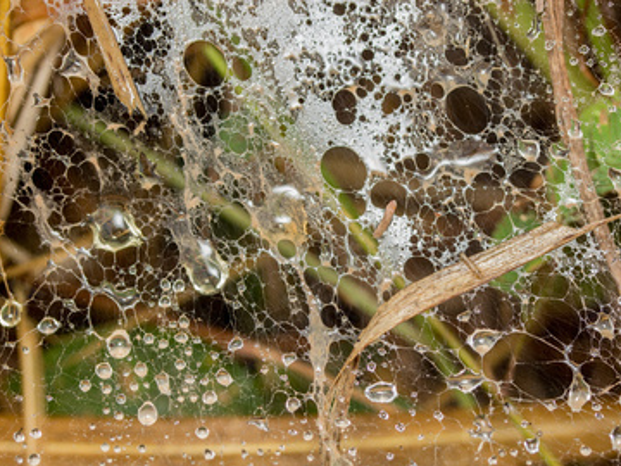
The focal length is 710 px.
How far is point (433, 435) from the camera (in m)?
0.060
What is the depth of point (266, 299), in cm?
6.1
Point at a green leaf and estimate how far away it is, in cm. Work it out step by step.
Position in the image: (135, 385)
Edge pixels: (14, 375), (269, 392)
Size in the image = √((269 − 14)² + (392 − 375)²) = 256 px
True size ≈ 2.2 cm
Distance from the camera = focal length × true size / size in the image = 710 × 2.2 / 256 = 6.1 cm
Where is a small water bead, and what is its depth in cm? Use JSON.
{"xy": [114, 228], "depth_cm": 6.2}
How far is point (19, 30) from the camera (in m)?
0.062
